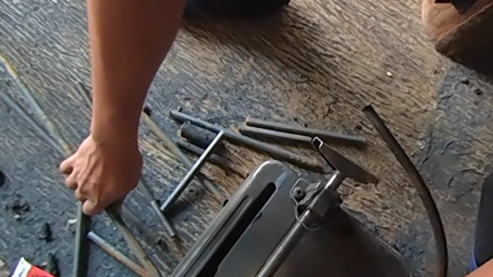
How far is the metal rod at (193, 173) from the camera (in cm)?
53.9
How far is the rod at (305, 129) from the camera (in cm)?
57.0
